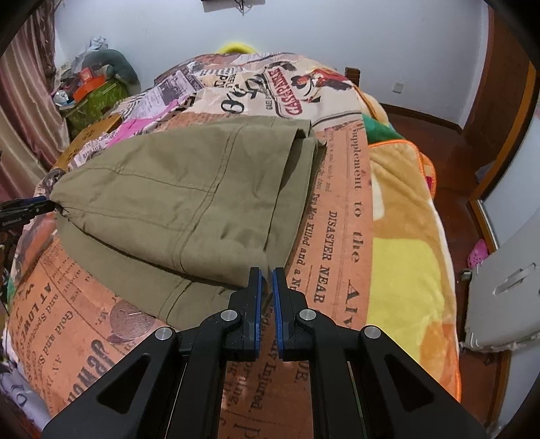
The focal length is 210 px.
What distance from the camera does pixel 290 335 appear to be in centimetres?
6.9

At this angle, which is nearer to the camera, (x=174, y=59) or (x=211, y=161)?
(x=211, y=161)

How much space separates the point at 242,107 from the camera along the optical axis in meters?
0.35

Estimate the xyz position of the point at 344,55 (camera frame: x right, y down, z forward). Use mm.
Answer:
(576, -1218, 1046)

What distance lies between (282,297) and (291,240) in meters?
0.10

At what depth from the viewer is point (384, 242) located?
0.695 ft

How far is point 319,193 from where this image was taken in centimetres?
24.7

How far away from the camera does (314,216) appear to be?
0.727ft

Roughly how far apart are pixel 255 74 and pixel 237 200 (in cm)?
51.9

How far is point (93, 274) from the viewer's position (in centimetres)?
13.4

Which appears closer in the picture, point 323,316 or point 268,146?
point 323,316

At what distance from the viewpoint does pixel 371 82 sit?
1.19 meters

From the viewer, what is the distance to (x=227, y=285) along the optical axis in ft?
0.48

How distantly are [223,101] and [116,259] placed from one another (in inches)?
14.27

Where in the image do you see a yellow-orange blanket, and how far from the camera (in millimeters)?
(405, 216), 226 millimeters

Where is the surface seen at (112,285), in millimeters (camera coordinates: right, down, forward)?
(-124, 50, 132)

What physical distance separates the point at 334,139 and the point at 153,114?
21.85 inches

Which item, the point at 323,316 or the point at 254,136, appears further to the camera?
the point at 254,136
